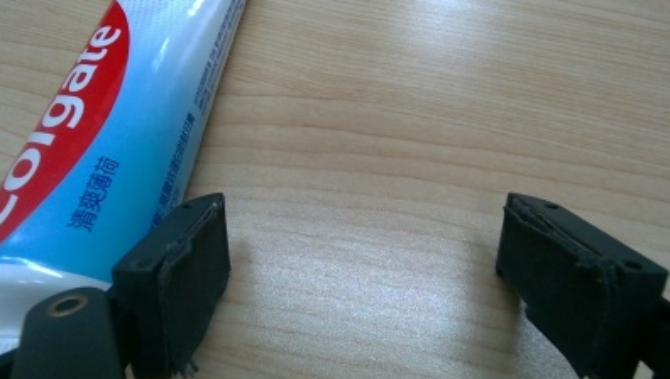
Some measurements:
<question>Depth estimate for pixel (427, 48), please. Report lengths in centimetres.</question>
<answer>Close to 15.2 cm.</answer>
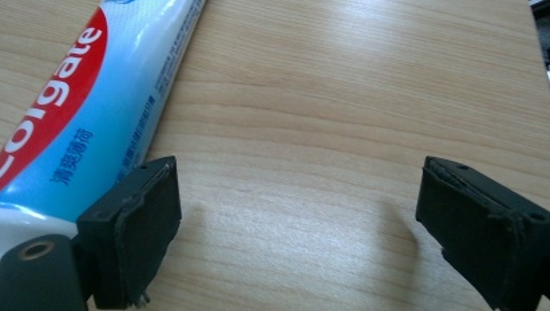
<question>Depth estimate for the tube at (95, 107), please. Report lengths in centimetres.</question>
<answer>Close to 9.4 cm.</answer>
